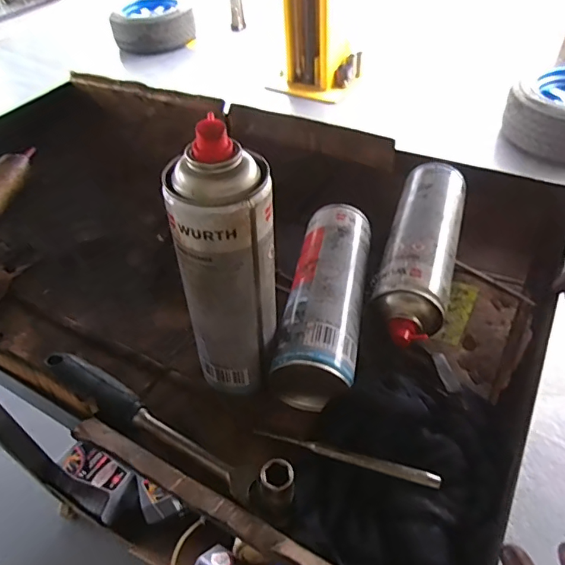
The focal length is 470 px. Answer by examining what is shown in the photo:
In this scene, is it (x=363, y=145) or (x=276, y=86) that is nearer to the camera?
(x=363, y=145)

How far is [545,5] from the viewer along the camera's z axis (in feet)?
6.680

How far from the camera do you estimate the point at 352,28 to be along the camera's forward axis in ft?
7.439

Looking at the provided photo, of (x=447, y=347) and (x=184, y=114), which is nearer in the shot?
(x=447, y=347)

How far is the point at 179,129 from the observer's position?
2.221ft

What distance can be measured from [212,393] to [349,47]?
7.764 ft

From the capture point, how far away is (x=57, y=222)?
1.826 ft

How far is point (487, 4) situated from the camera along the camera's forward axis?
210.9 centimetres

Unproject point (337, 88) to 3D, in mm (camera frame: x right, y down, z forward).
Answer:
(284, -1007, 2450)

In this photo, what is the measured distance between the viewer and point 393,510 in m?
0.308

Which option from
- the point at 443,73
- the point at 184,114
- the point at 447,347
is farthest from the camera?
the point at 443,73

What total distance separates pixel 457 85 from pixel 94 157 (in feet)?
7.397

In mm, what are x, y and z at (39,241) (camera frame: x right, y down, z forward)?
(-273, -46, 531)

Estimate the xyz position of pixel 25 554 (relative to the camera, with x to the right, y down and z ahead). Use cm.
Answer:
(-76.1, 80.5, 139.8)

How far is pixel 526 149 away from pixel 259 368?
6.530 feet

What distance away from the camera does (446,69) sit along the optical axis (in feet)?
7.768

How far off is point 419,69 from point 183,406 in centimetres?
243.8

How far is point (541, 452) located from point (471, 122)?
1.905 meters

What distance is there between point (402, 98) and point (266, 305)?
244.6 cm

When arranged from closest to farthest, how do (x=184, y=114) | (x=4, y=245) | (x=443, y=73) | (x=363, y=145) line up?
(x=4, y=245) → (x=363, y=145) → (x=184, y=114) → (x=443, y=73)

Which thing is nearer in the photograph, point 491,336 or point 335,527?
point 335,527

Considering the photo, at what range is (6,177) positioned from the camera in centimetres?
59.7

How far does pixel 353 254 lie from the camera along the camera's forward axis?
42.5 cm
